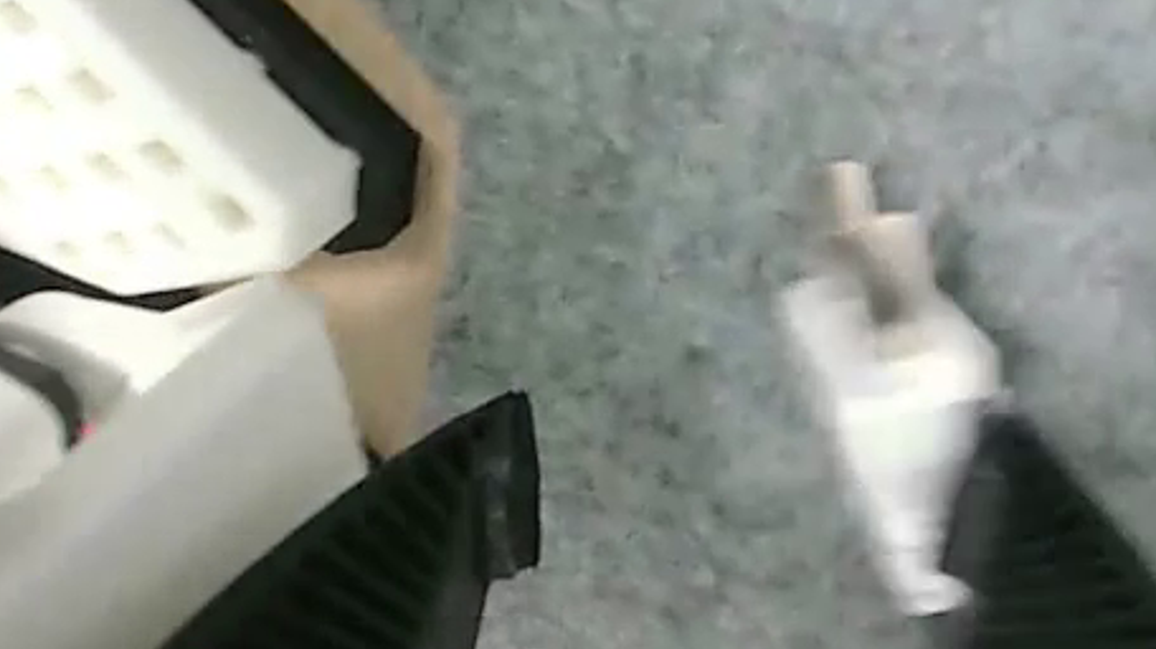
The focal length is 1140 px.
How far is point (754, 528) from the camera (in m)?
0.145
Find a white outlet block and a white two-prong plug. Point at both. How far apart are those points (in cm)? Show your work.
White outlet block: at (31, 67), depth ≈ 12.7 cm
White two-prong plug: at (903, 376), depth ≈ 11.8 cm
Offset across the image ≈ 10.0 cm
Depth offset = 12.7 - 11.8 = 0.9 cm
Distance = sqrt(offset across the image^2 + depth offset^2) = sqrt(10.0^2 + 0.9^2) = 10.0 cm
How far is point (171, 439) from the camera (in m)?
0.099
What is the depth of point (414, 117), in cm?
13.3
